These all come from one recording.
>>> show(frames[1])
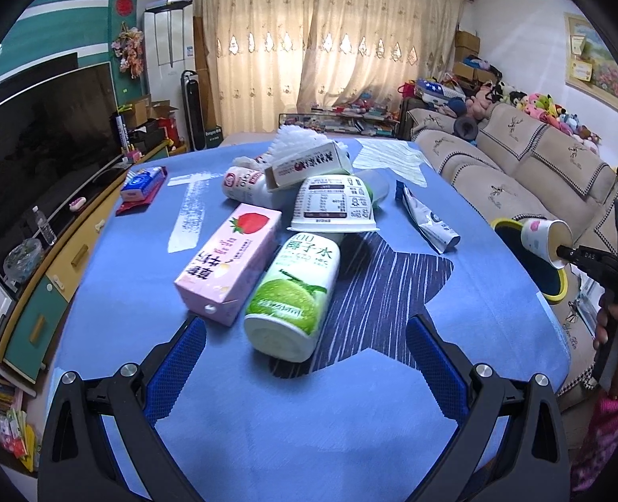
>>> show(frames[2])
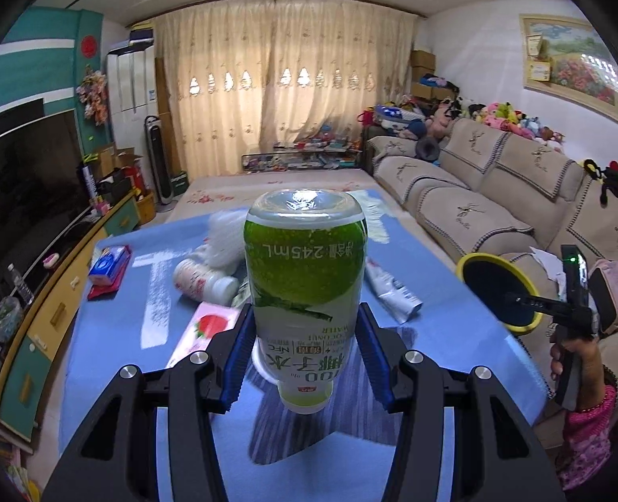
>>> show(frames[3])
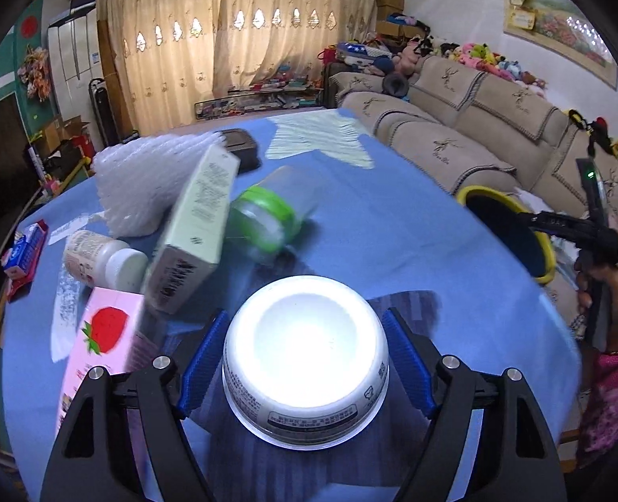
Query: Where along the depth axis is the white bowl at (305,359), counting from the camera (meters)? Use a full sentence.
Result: The camera is separated from the white bowl at (305,359) by 0.088 meters.
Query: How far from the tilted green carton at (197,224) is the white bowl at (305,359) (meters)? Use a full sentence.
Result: The white bowl at (305,359) and the tilted green carton at (197,224) are 0.088 meters apart.
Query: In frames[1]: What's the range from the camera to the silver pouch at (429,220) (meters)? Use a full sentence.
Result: The image puts the silver pouch at (429,220) at a depth of 0.298 meters.
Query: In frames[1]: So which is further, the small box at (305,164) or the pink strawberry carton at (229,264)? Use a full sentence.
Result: Given the small box at (305,164) and the pink strawberry carton at (229,264), the farther one from the lens is the small box.
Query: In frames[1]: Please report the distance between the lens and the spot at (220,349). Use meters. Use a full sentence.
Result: The spot at (220,349) appears at a camera distance of 0.182 meters.
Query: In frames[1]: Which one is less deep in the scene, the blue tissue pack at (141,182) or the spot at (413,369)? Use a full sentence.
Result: In the comparison between the blue tissue pack at (141,182) and the spot at (413,369), the closer to the camera is the spot at (413,369).
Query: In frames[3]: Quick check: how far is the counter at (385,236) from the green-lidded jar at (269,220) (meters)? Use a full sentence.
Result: Measured point to point, the counter at (385,236) and the green-lidded jar at (269,220) are 0.113 meters apart.
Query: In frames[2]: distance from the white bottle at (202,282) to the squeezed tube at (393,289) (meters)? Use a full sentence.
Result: The squeezed tube at (393,289) lies at a distance from the white bottle at (202,282) of about 0.247 meters.
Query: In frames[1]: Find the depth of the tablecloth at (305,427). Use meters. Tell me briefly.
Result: The depth of the tablecloth at (305,427) is 0.141 meters.
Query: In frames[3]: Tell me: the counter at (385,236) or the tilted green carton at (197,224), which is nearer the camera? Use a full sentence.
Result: Depth-wise, of the counter at (385,236) and the tilted green carton at (197,224), the nearer is the tilted green carton.
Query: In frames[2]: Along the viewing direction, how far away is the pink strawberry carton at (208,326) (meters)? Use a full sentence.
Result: The distance between the camera and the pink strawberry carton at (208,326) comes out to 0.234 meters.
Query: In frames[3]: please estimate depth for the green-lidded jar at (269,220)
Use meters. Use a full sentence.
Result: From the lens, the green-lidded jar at (269,220) is about 0.167 meters away.
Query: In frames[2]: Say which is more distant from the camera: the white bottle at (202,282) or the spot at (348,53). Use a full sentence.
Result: Of the white bottle at (202,282) and the spot at (348,53), the camera is farther from the spot at (348,53).
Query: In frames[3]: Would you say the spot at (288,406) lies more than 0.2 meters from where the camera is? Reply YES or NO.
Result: NO
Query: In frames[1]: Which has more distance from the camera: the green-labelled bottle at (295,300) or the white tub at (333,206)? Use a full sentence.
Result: Of the white tub at (333,206) and the green-labelled bottle at (295,300), the one with the larger depth is the white tub.
